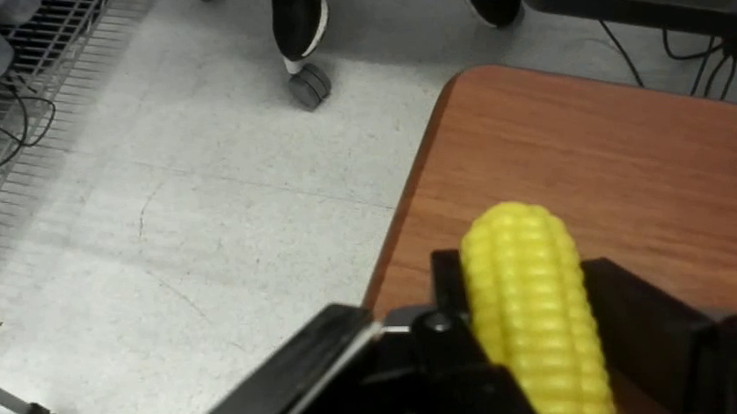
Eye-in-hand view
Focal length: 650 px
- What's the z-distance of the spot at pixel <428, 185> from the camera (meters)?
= 0.199
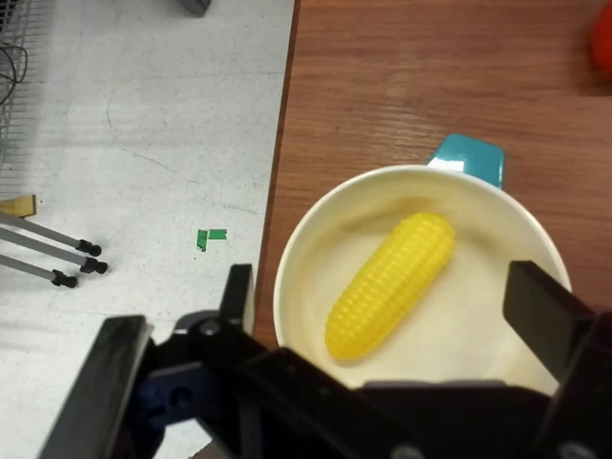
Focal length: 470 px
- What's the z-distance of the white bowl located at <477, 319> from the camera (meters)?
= 0.243
